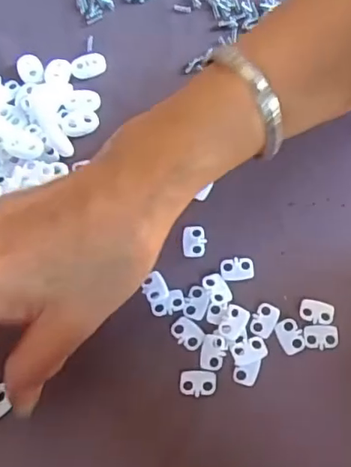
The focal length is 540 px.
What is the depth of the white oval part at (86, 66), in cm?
35.4
